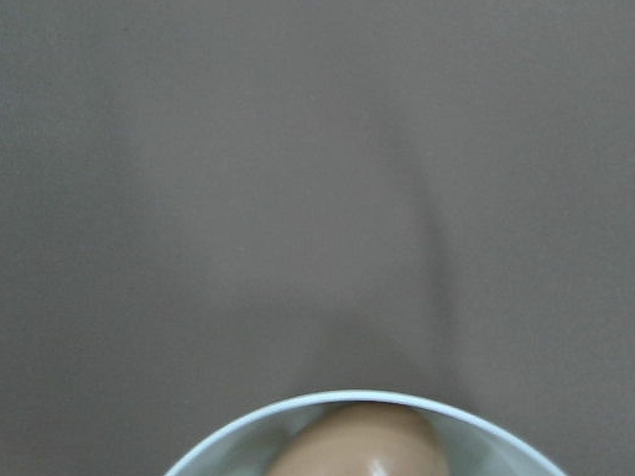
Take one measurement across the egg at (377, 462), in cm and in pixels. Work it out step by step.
Real size ≈ 4.4 cm
Endpoints: (274, 462), (446, 462)
Apparent size = 446 - 274 = 172 px
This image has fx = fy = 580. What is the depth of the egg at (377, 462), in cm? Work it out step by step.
Distance = focal length × real size / apparent size = 580 × 4.4 / 172 = 14.8 cm
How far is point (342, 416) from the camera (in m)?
0.148
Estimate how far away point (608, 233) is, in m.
0.168
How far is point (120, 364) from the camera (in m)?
0.180
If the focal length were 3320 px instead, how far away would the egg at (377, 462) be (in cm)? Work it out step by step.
Distance = focal length × real size / apparent size = 3320 × 4.4 / 172 = 84.9 cm
